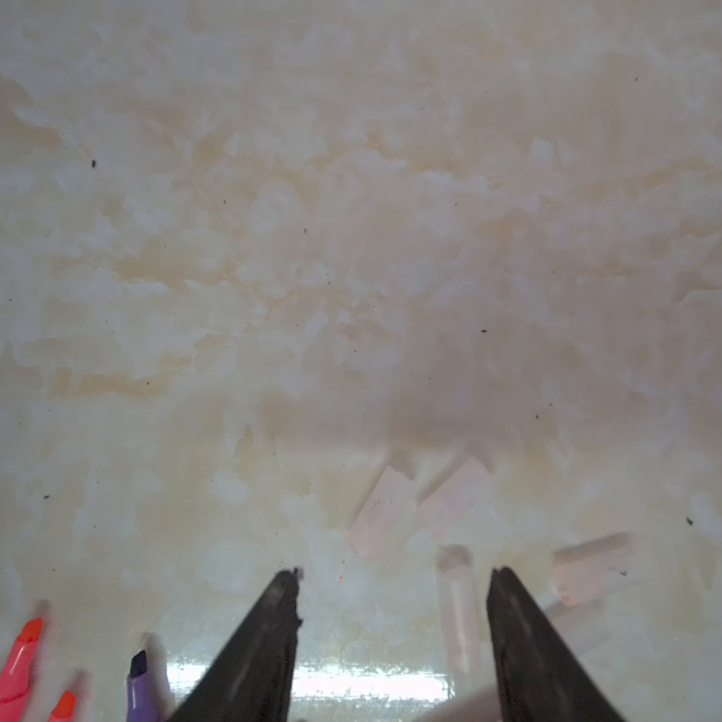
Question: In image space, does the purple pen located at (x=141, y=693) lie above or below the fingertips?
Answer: Below.

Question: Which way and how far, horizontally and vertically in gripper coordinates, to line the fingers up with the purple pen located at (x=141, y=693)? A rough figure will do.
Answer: Left: 10 cm; down: 10 cm.

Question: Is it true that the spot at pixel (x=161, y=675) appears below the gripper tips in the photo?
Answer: Yes.

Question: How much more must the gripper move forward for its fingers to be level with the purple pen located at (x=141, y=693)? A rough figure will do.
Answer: 3 cm.

